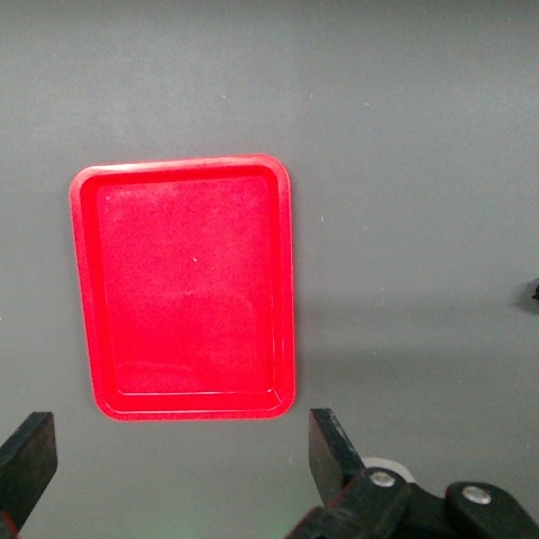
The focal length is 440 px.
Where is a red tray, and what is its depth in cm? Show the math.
Pixel: (183, 241)
Endpoints: (178, 160), (189, 418)
Size in pixels = sqrt((189 - 178)^2 + (418 - 160)^2) = 258 px
Actual size: about 33.0 cm
Distance = focal length * actual size / size in pixels = 440 * 33.0 / 258 = 56.3 cm
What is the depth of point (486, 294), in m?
0.54
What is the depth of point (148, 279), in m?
0.57
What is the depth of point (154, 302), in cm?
57.6
